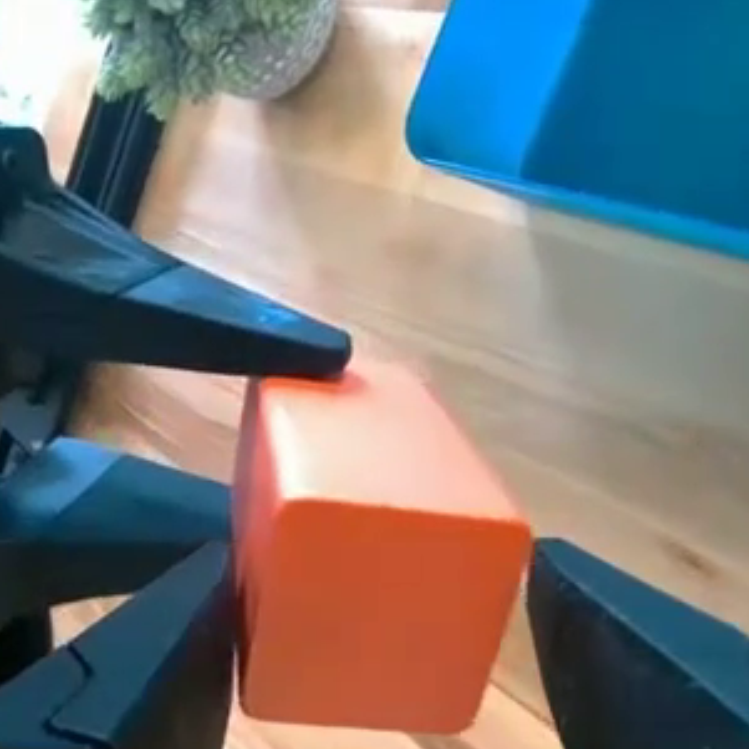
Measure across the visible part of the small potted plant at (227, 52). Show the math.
Real span ≈ 11.3 cm
Endpoints: (108, 52), (324, 52)
Span in the image = 324 - 108 = 216 px
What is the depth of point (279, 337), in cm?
13.3
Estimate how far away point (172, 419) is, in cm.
49.5
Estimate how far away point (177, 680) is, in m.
0.073
